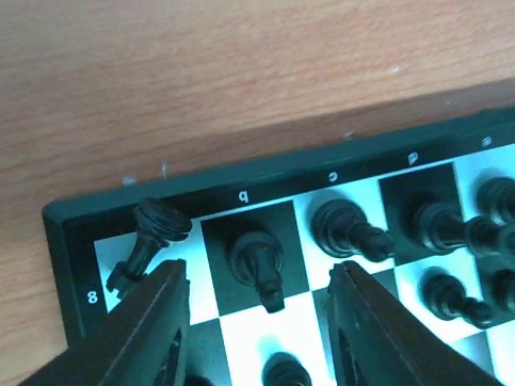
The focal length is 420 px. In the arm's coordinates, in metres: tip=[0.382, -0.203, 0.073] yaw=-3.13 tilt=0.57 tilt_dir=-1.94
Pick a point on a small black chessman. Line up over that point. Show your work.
Small black chessman: pixel (436, 245)
Spot straight below the gripper: (233, 256)
Offset right in the picture ≈ 0.069 m
Offset up in the picture ≈ 0.001 m
Picture right, in the arm's axes = (cos(yaw), sin(yaw)) = (cos(-3.13), sin(-3.13)) = (-1.000, -0.012)
Picture up, in the arm's axes = (-sin(yaw), cos(yaw)) = (0.012, -1.000)
Move = offset right * picture right + offset up * picture up = 0.069 * (-1.000, -0.012) + 0.001 * (0.012, -1.000) = (-0.069, -0.002) m
Target = tip + move = (0.382, -0.203) + (-0.069, -0.002) = (0.313, -0.205) m
Distance to move = sqrt((-0.069)^2 + (-0.002)^2) = 0.069 m
Already lined up (within 0.02 m)? 0.069 >= 0.02, so no
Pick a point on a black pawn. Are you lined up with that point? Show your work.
Black pawn: pixel (344, 235)
Spot straight below the gripper: (233, 256)
Offset right in the picture ≈ 0.033 m
Offset up in the picture ≈ 0.007 m
Picture right, in the arm's axes = (cos(yaw), sin(yaw)) = (cos(-3.13), sin(-3.13)) = (-1.000, -0.012)
Picture up, in the arm's axes = (-sin(yaw), cos(yaw)) = (0.012, -1.000)
Move = offset right * picture right + offset up * picture up = 0.033 * (-1.000, -0.012) + 0.007 * (0.012, -1.000) = (-0.033, -0.007) m
Target = tip + move = (0.382, -0.203) + (-0.033, -0.007) = (0.349, -0.210) m
Distance to move = sqrt((-0.033)^2 + (-0.007)^2) = 0.034 m
Lined up (within 0.02 m)? 0.034 >= 0.02, so no
